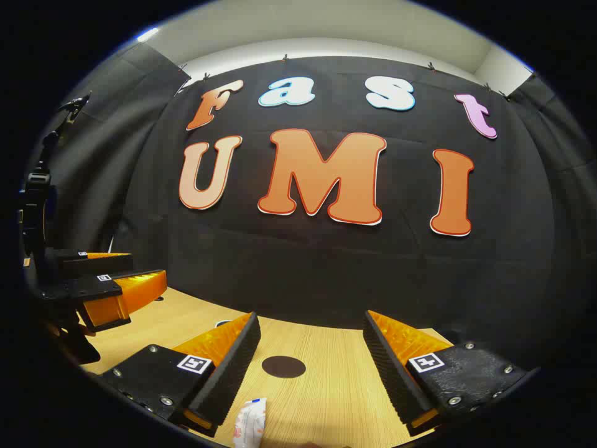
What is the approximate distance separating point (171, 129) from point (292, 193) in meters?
0.78

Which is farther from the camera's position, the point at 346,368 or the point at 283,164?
the point at 283,164

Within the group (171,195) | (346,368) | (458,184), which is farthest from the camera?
(171,195)

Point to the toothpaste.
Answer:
[250, 424]

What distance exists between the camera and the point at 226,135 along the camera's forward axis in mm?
625

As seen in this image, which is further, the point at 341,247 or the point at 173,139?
the point at 173,139

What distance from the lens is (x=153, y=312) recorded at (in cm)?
39.0

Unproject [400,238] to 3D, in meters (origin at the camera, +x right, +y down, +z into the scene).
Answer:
(0.260, 0.039, 0.458)

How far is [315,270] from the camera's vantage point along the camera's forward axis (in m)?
0.51

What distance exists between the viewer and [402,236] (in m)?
0.46

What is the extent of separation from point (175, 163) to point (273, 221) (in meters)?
0.56

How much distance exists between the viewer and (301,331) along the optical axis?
18.29 inches

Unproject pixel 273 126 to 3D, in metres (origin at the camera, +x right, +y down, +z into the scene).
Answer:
(-0.084, -0.362, 0.578)

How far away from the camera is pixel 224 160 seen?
60.8 cm

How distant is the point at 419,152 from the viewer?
459 mm

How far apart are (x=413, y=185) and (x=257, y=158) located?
0.46 metres

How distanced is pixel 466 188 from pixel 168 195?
105.4cm

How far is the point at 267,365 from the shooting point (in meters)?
0.29
